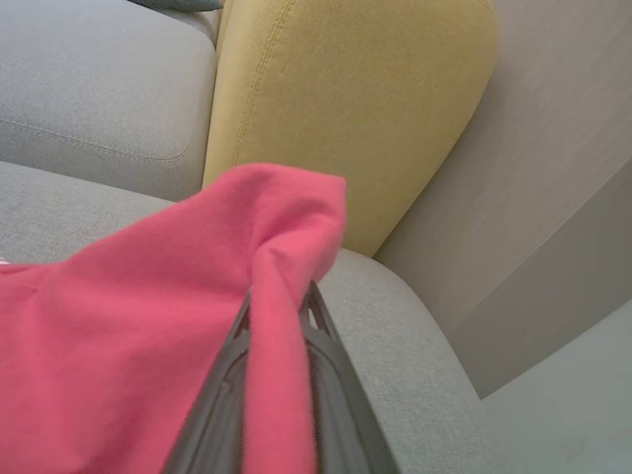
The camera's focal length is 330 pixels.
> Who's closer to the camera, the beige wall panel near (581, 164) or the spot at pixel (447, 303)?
the beige wall panel near (581, 164)
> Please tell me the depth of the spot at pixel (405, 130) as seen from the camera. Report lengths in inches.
about 16.9 in
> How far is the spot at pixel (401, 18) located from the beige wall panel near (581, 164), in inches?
about 9.3 in
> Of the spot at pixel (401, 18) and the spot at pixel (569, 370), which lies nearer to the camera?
the spot at pixel (401, 18)
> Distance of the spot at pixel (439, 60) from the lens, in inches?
about 15.4 in
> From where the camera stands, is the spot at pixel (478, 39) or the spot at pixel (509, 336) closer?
the spot at pixel (478, 39)
